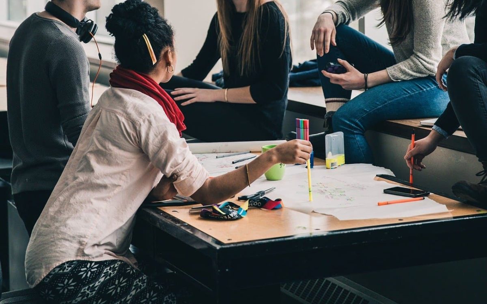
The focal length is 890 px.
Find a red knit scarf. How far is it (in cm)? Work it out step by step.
Location: (150, 90)
Edges: (116, 68), (185, 126)
Size in pixels = sqrt((185 - 116)^2 + (126 - 68)^2) = 90 px
Real size: about 24.7 cm
Depth = focal length * real size / size in pixels = 890 * 24.7 / 90 = 244.3 cm
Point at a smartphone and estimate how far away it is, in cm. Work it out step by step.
Location: (406, 192)
Edges: (384, 189), (429, 194)
Size in pixels = sqrt((429 - 384)^2 + (194 - 189)^2) = 45 px
Real size: about 12.7 cm
Depth = focal length * real size / size in pixels = 890 * 12.7 / 45 = 251.2 cm
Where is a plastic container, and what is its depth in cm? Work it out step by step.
Location: (334, 150)
Edges: (334, 168), (335, 131)
Size in pixels = sqrt((335 - 334)^2 + (168 - 131)^2) = 37 px
Real size: about 11.8 cm
Depth = focal length * real size / size in pixels = 890 * 11.8 / 37 = 283.8 cm
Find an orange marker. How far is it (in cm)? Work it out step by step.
Location: (412, 158)
Edges: (410, 184), (413, 129)
Size in pixels = sqrt((413 - 410)^2 + (184 - 129)^2) = 55 px
Real size: about 16.6 cm
Depth = focal length * real size / size in pixels = 890 * 16.6 / 55 = 268.6 cm
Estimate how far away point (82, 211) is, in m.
2.371
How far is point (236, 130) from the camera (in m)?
3.630
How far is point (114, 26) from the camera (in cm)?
243.8
